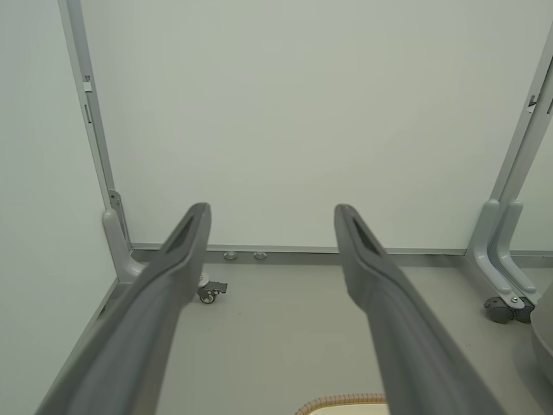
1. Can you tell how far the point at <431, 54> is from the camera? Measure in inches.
24.9 in
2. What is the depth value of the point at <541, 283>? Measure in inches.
34.0 in
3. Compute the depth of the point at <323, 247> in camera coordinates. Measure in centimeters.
85.0 cm
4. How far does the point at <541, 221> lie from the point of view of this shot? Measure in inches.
33.3 in
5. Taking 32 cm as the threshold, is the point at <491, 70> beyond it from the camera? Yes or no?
Yes
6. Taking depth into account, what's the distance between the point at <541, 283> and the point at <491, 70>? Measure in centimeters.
60.8 cm
